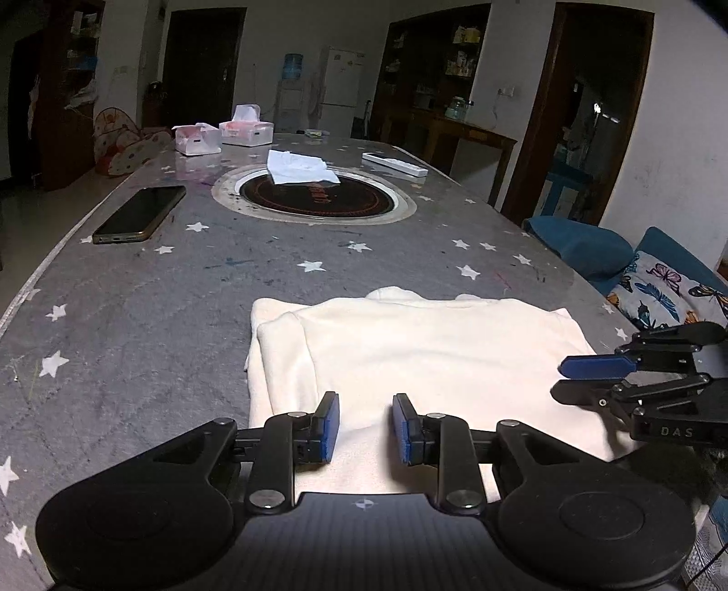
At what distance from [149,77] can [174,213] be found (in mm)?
4409

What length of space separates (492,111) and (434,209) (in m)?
2.548

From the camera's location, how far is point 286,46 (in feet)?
11.031

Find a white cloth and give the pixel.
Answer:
[300,166]

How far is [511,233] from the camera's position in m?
0.498

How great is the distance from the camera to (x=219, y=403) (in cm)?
17.0

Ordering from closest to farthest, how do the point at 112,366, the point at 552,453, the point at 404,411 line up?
the point at 552,453 < the point at 404,411 < the point at 112,366

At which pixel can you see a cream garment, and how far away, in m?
(410, 355), 0.205 m

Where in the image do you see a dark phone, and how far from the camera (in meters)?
(141, 214), 0.323 meters

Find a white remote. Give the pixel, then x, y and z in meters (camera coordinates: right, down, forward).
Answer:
(394, 164), at (0.062, -0.341, 0.685)

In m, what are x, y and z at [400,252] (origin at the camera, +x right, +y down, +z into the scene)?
(0.036, -0.071, 0.356)

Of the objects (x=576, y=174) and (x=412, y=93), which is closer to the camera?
(x=576, y=174)

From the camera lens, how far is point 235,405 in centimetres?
17.2

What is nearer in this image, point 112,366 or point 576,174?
point 112,366

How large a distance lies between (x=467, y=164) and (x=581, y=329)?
2885 mm

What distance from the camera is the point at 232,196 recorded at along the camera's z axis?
1.382 ft

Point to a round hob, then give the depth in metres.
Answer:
(314, 198), 0.464 metres

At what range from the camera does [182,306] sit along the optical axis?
227mm

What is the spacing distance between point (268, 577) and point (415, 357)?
172mm

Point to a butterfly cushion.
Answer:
(660, 291)

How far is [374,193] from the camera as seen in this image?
52.3 centimetres

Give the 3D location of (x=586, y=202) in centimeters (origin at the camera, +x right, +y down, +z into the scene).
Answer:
(226.0, -121.0, 278.5)

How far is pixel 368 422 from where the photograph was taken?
165 mm
